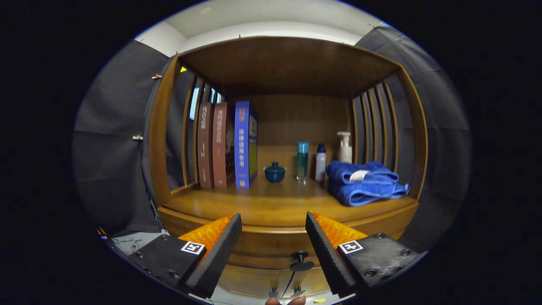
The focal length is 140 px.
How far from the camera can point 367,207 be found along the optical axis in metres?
0.204

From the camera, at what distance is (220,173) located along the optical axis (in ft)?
1.173

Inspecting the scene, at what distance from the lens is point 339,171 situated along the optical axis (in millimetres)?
270

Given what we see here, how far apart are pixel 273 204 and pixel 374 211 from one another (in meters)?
0.199

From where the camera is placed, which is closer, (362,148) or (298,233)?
(298,233)

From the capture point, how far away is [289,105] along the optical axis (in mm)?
513

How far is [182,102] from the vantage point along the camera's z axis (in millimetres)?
828

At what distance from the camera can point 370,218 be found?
0.544 ft

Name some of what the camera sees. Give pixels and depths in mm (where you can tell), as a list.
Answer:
- dark knob [300, 259]
- small dark blue lidded bowl [274, 172]: 411 mm
- drawer [262, 279]
- wooden cabinet [163, 140]: 203 mm
- small white bottle [321, 163]: 421 mm
- white pump bottle [344, 147]: 412 mm

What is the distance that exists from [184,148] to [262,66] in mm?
311

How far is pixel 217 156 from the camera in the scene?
1.158ft

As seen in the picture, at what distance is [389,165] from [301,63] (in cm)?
82.5

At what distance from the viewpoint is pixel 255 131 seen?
1.601 feet

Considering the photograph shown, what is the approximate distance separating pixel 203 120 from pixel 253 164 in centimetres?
22.2

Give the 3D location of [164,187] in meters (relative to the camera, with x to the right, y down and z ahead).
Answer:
(-0.213, 0.065, 0.204)

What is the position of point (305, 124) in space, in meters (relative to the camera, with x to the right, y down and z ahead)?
(0.121, -0.148, 0.512)

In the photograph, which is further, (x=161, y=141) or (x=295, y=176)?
(x=295, y=176)

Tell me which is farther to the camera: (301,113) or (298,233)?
(301,113)
